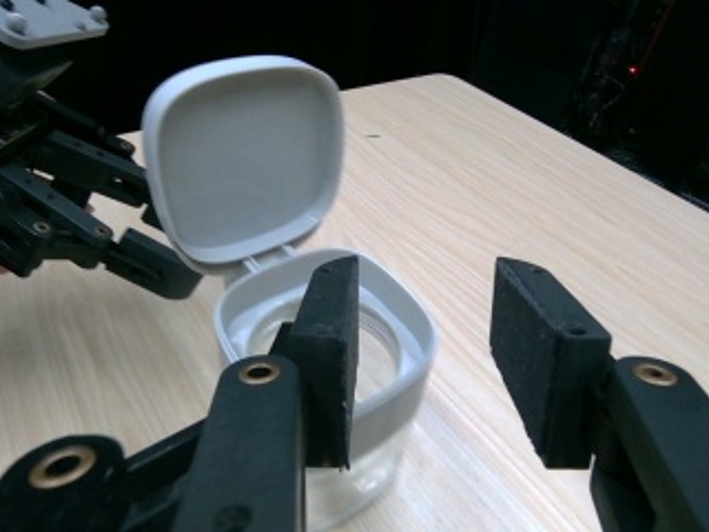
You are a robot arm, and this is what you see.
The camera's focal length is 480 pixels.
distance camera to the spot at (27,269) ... 20.1 cm
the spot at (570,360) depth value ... 7.2 cm
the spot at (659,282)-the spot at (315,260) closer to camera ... the spot at (315,260)
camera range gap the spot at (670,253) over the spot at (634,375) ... 33.6 cm
